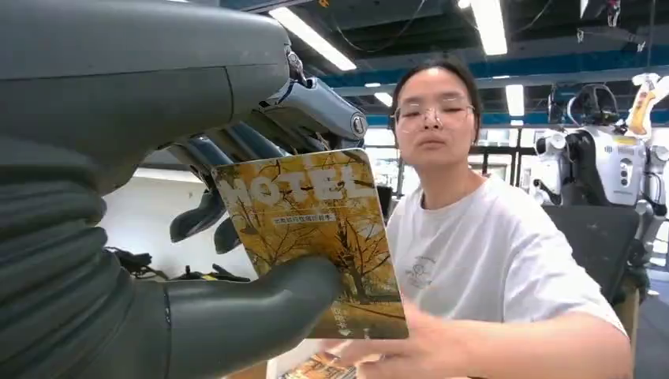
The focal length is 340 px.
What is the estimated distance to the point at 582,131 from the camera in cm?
148.7

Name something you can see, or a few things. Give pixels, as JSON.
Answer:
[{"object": "card", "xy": [315, 238]}]
